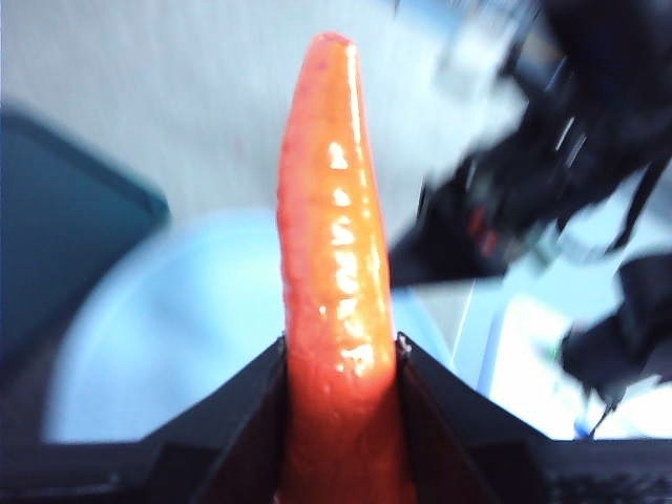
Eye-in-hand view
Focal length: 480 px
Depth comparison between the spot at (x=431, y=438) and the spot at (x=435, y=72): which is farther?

spot at (x=435, y=72)

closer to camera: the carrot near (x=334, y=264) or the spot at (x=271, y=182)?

carrot near (x=334, y=264)

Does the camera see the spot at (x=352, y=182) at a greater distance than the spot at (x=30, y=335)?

No

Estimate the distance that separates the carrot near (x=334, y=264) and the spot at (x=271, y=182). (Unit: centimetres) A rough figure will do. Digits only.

36

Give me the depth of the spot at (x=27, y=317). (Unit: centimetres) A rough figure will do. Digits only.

30

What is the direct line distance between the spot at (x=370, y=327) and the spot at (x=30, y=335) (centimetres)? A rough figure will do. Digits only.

27

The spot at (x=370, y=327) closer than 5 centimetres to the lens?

No

